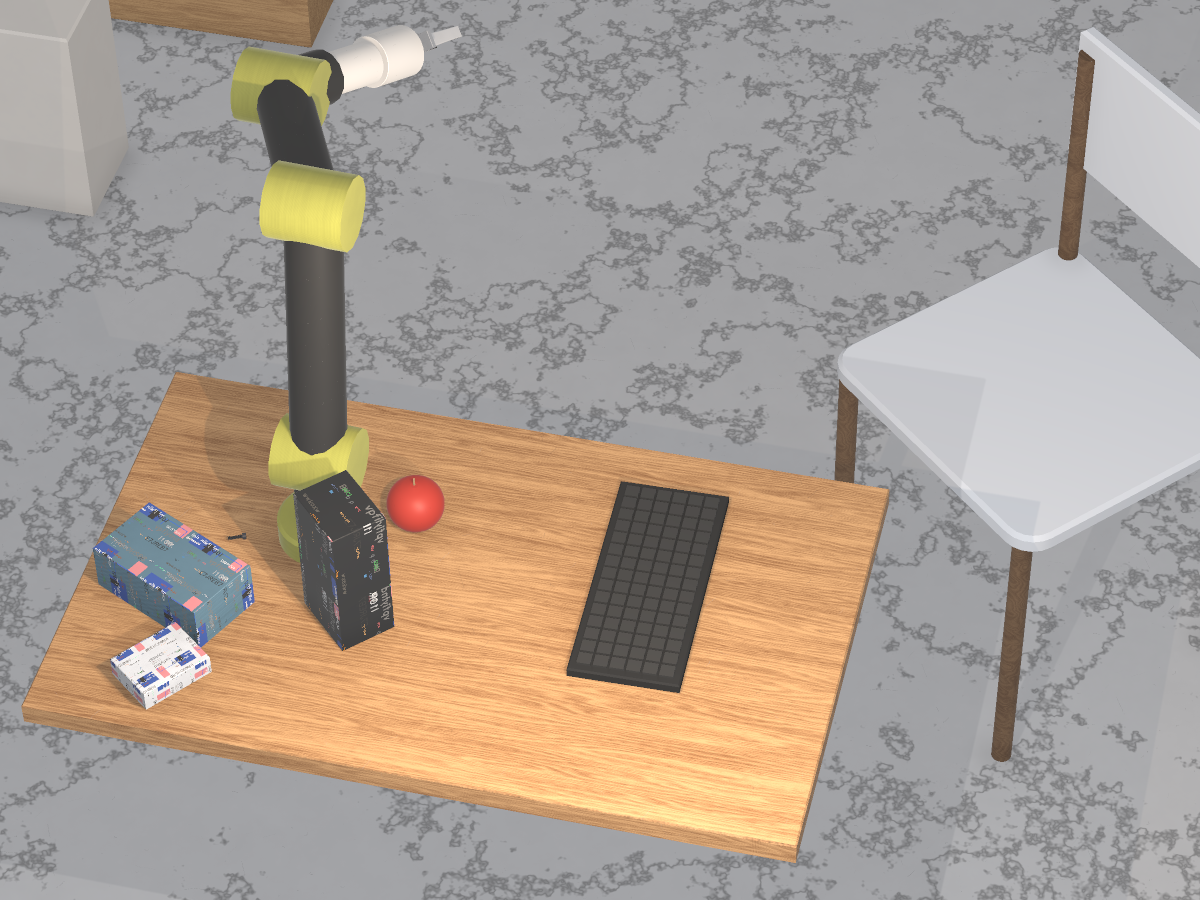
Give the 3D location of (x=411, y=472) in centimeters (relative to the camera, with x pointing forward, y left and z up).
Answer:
(435.6, 22.4, -2.7)

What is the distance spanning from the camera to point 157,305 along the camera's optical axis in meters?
5.761

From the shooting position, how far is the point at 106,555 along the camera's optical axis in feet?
13.722

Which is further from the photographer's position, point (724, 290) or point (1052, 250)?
point (724, 290)

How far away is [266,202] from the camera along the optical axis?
3.950 meters

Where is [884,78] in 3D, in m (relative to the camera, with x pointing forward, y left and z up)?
(6.127, -0.476, 0.622)

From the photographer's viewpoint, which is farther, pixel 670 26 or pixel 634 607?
pixel 670 26

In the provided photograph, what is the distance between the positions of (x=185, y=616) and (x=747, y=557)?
0.653 metres

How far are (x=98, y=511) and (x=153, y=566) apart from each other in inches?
51.29

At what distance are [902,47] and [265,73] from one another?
2.246 m

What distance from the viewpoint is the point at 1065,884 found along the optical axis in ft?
16.211

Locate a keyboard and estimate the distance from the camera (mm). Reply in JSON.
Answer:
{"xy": [648, 587], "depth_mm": 4199}

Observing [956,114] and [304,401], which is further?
[956,114]

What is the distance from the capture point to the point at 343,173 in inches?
156.14

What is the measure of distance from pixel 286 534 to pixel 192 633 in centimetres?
17.3

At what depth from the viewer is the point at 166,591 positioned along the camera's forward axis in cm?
414.2

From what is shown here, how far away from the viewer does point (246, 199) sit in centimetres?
593.4

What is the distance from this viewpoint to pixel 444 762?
13.267 ft
